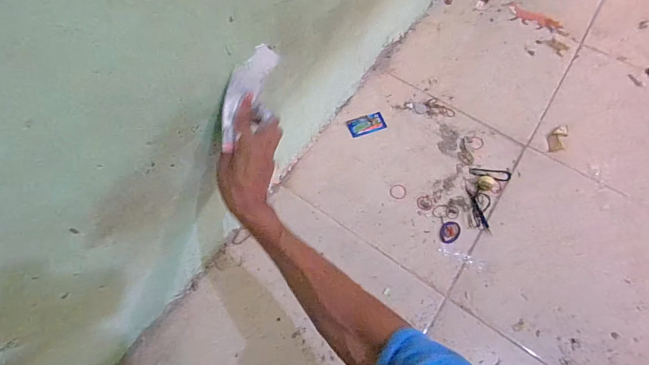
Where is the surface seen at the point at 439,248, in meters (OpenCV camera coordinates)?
(0.222, 0.127, 0.682)

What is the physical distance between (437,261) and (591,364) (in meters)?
0.294

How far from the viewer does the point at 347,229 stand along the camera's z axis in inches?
27.52

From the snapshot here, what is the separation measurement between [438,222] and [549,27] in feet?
2.348

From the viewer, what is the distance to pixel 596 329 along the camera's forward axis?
0.622 m

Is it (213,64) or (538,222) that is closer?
(213,64)

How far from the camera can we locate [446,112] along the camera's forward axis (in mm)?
828

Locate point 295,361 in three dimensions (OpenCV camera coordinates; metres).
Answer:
(-0.048, 0.297, 0.593)

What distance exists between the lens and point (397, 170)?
29.93 inches

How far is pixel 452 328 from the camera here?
61.7 centimetres

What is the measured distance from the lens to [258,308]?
2.053ft

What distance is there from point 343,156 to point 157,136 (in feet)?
1.465

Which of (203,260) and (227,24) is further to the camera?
(203,260)

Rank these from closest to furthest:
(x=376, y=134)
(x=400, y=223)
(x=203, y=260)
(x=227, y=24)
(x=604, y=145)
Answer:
(x=227, y=24) < (x=203, y=260) < (x=400, y=223) < (x=376, y=134) < (x=604, y=145)

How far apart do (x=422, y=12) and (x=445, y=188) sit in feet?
1.770

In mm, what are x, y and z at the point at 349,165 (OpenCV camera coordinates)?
(55, -38, 762)

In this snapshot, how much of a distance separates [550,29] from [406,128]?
0.570 metres

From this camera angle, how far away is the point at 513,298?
2.102 feet

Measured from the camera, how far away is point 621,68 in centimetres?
93.3

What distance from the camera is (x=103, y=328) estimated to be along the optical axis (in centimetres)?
51.6

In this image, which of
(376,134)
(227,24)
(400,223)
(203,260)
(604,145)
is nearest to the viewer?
(227,24)

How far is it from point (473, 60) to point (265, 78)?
0.653 m
